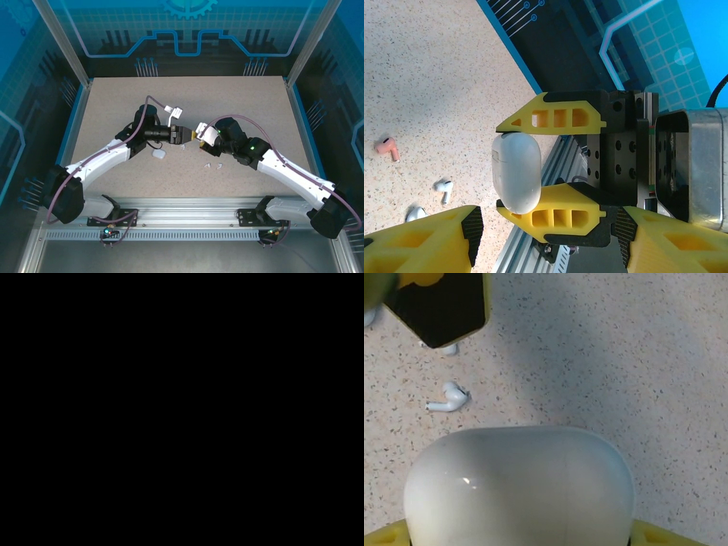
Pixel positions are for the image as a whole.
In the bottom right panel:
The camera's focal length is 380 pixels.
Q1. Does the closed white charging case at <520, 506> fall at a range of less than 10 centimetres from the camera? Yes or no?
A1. yes

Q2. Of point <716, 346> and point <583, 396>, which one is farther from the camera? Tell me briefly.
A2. Point <716, 346> is the more distant one.

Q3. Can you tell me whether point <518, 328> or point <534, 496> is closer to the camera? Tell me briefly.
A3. Point <534, 496>.

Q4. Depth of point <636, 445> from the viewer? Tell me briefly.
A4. 36.8 centimetres.

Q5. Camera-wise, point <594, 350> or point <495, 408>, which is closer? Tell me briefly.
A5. The nearer one is point <495, 408>.

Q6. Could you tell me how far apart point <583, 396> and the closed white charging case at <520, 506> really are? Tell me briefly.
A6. Close to 30.3 centimetres.

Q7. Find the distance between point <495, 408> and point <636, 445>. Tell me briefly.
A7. Roughly 14.3 centimetres.

